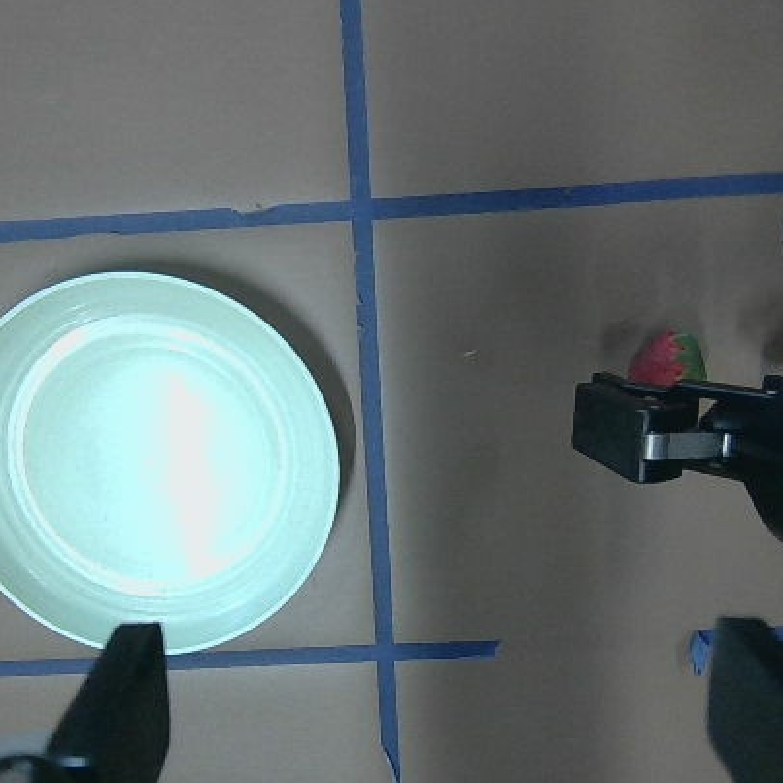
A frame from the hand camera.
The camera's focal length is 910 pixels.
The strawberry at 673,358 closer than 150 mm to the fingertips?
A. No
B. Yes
A.

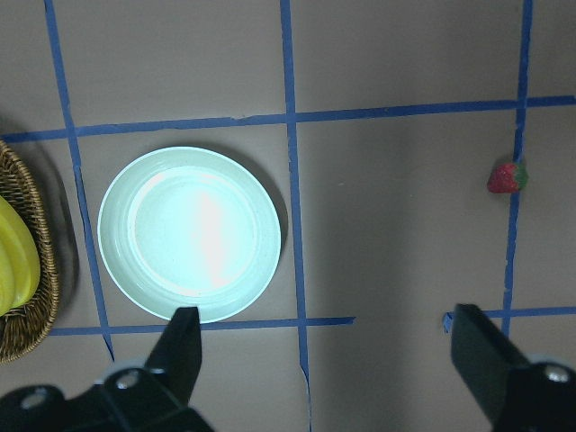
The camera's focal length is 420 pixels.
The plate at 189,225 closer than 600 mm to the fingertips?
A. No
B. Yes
B.

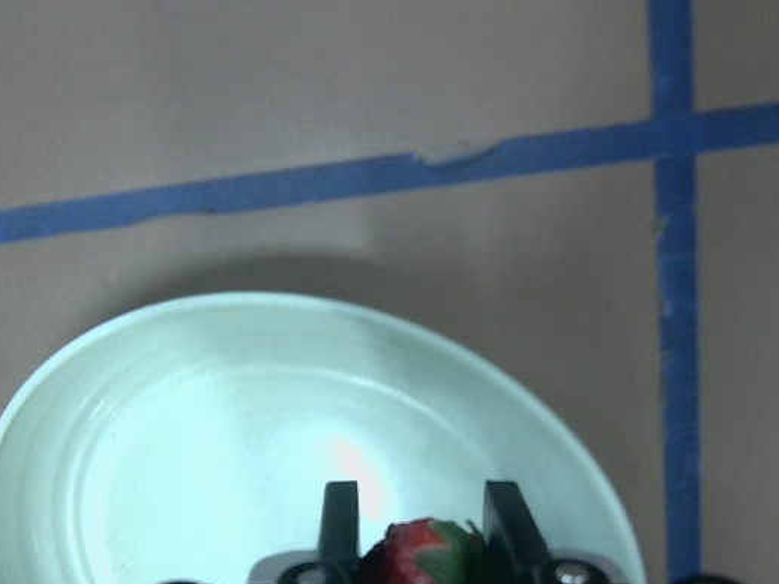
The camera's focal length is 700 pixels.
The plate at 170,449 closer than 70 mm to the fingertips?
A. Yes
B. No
B.

